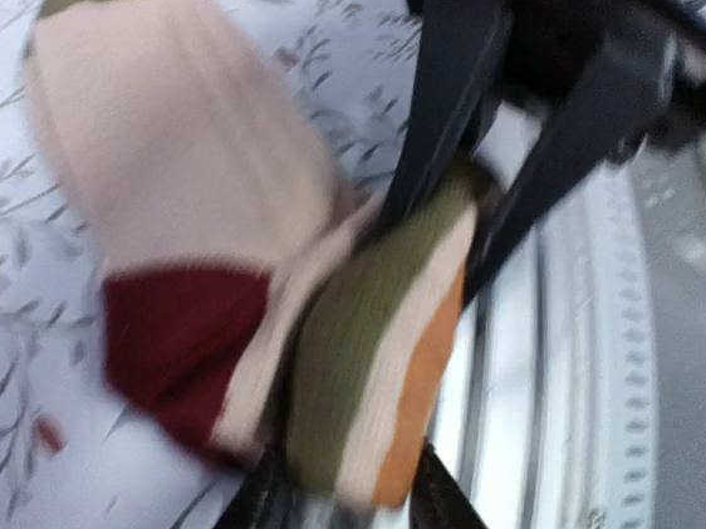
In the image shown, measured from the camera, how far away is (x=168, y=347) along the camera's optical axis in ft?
0.306

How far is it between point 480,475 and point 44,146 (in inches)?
6.95

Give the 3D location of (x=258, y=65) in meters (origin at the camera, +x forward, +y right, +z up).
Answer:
(0.150, -0.036, 0.076)

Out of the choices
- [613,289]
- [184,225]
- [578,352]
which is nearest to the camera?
[184,225]

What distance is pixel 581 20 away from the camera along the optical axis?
0.079 metres

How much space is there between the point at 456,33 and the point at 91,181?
111 mm

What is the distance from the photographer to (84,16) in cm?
13.1

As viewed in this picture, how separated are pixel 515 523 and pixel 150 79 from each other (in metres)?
0.199

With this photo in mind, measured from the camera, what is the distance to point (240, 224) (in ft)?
0.400

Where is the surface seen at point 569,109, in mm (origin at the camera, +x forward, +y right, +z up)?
(83, 49, 34)

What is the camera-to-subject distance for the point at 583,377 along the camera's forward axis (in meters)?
0.153

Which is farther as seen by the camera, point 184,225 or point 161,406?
point 184,225

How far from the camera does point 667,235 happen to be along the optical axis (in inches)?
8.84

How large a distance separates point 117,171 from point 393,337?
9.7 cm

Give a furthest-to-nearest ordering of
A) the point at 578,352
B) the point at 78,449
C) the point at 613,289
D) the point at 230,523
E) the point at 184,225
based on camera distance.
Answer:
the point at 613,289 > the point at 578,352 > the point at 184,225 > the point at 78,449 > the point at 230,523

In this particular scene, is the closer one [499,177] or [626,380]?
[499,177]

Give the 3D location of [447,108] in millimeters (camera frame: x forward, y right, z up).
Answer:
(95, 22, 37)

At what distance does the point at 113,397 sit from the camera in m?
0.095

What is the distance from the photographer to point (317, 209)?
0.134 m

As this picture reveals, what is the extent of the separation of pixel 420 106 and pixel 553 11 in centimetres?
4.1

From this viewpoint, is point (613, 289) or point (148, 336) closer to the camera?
point (148, 336)

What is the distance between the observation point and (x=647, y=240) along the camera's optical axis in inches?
8.30
